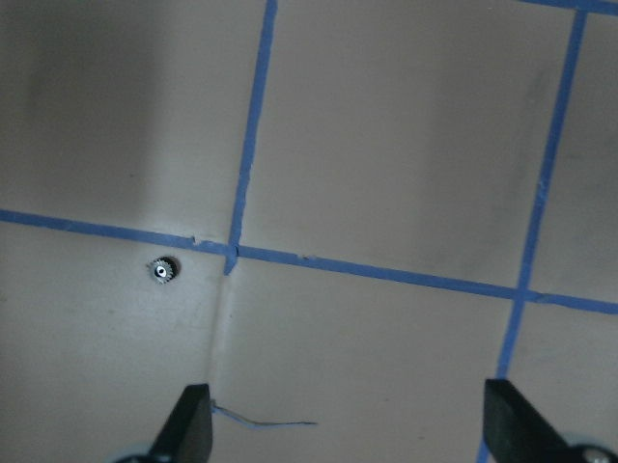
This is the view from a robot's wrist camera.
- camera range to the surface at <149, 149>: 372mm
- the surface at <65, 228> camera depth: 379mm
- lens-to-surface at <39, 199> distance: 377mm
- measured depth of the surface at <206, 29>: 361mm
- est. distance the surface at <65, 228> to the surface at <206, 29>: 203mm
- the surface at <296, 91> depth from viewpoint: 365mm
